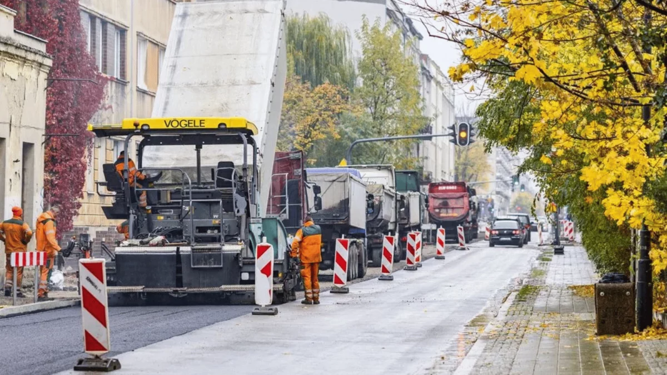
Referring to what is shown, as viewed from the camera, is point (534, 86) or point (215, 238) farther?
point (215, 238)

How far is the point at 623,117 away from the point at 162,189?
30.9 ft

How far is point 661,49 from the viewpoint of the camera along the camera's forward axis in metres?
10.5

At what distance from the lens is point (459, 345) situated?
14109 mm

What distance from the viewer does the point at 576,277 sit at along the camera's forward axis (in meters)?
31.7

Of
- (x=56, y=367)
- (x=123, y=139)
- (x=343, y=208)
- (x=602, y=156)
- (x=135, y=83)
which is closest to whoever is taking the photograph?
(x=56, y=367)

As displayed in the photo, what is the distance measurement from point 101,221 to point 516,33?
89.9 feet

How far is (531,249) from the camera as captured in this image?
200 feet

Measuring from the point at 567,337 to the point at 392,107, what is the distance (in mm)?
47978

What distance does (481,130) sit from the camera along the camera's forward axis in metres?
23.0

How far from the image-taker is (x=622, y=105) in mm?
11805

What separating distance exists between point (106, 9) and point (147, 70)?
4.79m

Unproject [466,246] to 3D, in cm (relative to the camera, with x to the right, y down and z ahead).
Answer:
(656, 294, 5962)

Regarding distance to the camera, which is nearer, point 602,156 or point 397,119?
point 602,156

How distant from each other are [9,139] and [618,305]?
46.1 ft

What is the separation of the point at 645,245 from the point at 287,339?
4.52m

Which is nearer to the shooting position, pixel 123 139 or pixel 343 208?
pixel 123 139

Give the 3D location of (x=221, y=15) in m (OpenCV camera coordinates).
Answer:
(-2.09, -3.21, 22.48)

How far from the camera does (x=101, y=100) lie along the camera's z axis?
35781 mm

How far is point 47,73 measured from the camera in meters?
26.0

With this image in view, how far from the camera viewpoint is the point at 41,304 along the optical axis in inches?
771

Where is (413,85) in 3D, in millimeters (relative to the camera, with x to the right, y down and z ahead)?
(4086, -5211, 61719)

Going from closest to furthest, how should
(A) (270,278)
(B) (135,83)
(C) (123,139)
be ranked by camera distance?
(A) (270,278), (C) (123,139), (B) (135,83)
